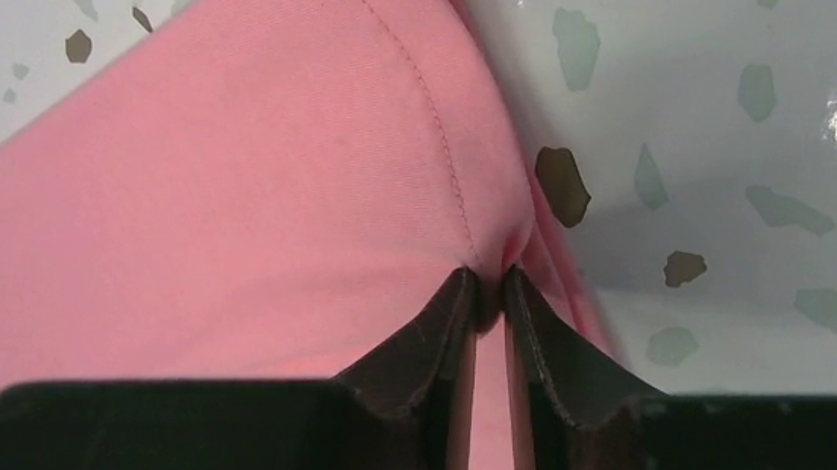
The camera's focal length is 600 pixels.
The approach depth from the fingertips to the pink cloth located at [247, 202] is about 1.2 in.
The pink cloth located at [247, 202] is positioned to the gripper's left.
